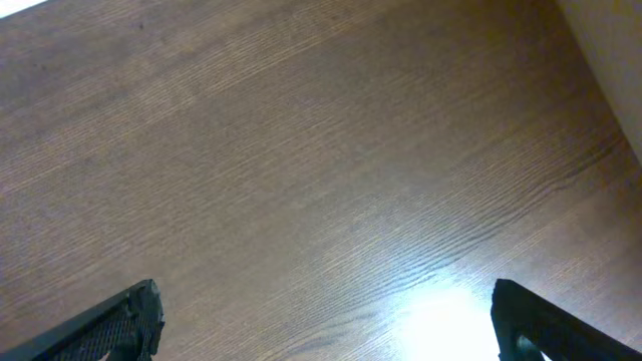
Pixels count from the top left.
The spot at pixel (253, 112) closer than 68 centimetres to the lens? Yes
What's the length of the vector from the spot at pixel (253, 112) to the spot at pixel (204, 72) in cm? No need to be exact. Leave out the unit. 6
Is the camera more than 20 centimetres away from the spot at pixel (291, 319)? Yes
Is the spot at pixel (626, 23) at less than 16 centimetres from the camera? No
